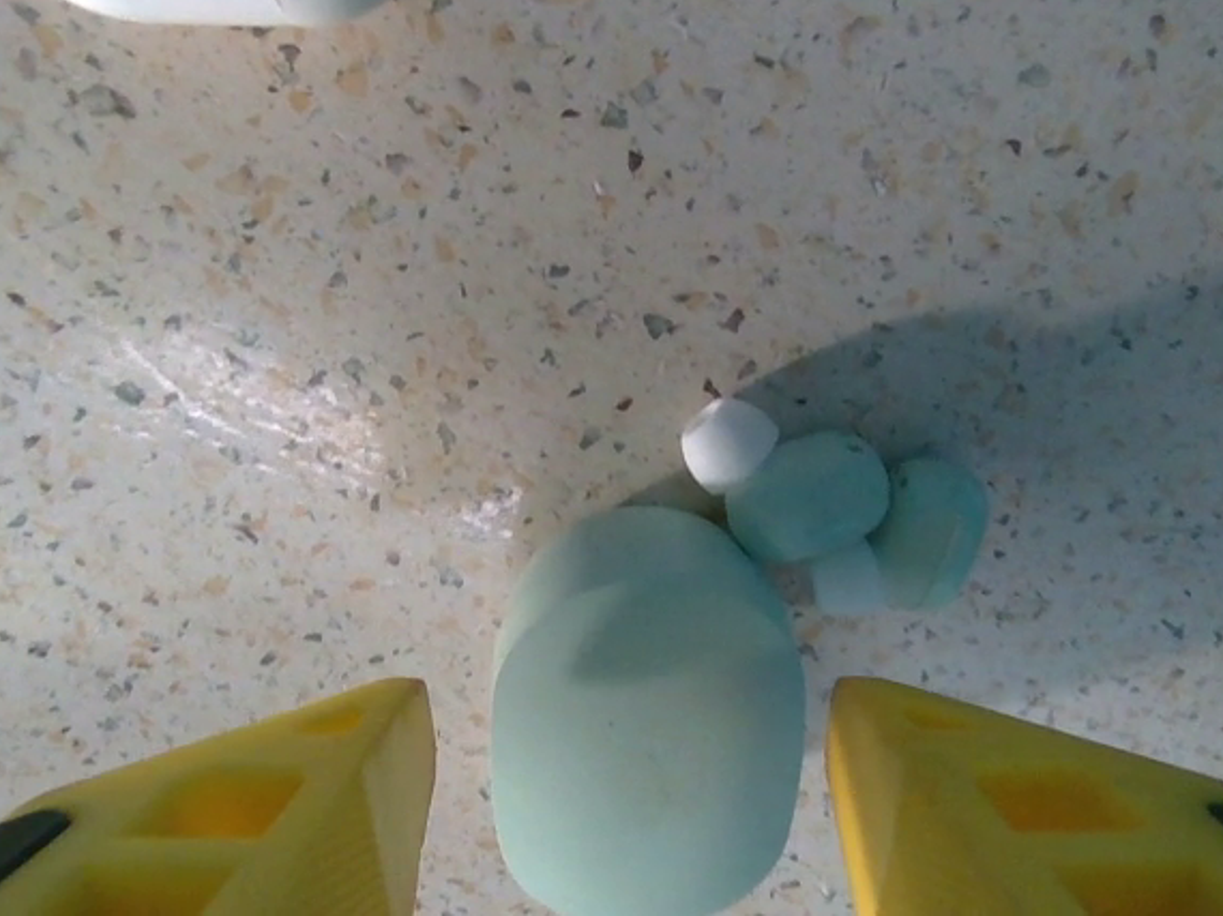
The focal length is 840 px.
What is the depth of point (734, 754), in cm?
10.2
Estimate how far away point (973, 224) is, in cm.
10.7
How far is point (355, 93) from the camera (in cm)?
9.8
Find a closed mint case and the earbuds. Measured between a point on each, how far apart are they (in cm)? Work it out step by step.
Closed mint case: pixel (649, 734), depth ≈ 10.1 cm
Earbuds: pixel (809, 498), depth ≈ 10.7 cm
Gap in the image plane ≈ 3.5 cm
Depth gap = 10.7 − 10.1 = 0.6 cm
Distance = √(gap in the image plane² + depth gap²) = √(3.5² + 0.6²) = 3.6 cm
